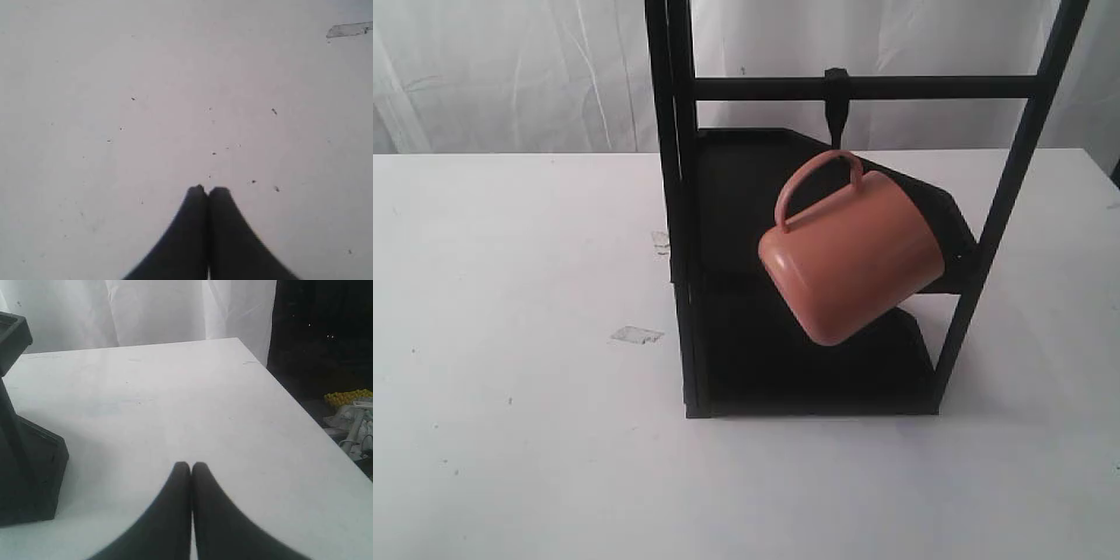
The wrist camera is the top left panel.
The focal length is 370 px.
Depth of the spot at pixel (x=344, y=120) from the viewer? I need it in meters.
0.292 m
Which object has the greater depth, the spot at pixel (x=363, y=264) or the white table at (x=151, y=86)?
the white table at (x=151, y=86)
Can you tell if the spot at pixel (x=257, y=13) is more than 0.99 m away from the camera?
no
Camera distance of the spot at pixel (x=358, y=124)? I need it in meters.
0.287 m
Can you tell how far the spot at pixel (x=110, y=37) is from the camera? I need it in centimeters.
44.3 cm
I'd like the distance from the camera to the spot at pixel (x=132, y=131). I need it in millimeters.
328 mm
